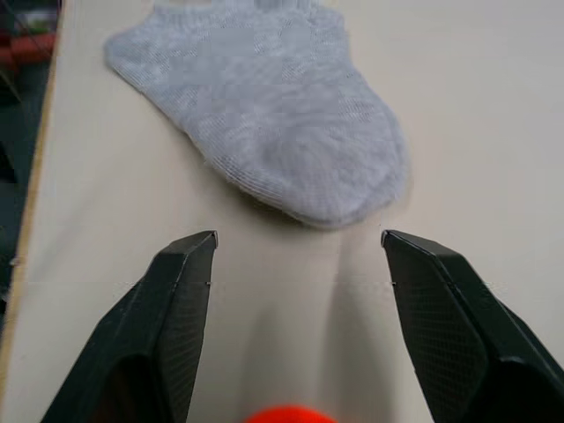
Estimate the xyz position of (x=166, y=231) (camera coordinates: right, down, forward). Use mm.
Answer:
(-47, 9, 138)

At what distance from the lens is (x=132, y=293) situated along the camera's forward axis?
0.067 m

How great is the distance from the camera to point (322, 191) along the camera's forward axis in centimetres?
12.8

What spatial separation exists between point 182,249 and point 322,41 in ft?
0.602

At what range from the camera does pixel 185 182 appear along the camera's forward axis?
0.152m

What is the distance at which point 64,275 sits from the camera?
5.08 inches

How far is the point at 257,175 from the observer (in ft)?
0.436

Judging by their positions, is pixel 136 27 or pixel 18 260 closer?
pixel 18 260

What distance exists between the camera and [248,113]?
0.161 m

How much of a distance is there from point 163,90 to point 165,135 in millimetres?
34

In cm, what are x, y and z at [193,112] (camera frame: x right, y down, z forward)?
(-4.4, -4.8, 17.0)

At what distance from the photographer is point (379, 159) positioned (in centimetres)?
13.8

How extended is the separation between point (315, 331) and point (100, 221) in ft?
0.326

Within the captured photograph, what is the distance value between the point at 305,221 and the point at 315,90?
0.076m

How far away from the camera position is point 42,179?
6.17 inches

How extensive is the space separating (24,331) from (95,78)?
0.151m

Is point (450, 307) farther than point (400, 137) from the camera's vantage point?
No

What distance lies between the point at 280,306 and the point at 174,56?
0.160m

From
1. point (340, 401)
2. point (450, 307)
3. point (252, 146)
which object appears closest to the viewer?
point (450, 307)

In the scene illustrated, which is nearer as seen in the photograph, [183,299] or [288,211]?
[183,299]

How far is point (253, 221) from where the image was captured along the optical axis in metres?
0.136

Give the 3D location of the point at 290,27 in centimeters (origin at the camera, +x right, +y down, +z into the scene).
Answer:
(0.5, -11.7, 22.2)

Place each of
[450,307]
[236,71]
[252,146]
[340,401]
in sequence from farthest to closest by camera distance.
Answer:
1. [236,71]
2. [252,146]
3. [340,401]
4. [450,307]
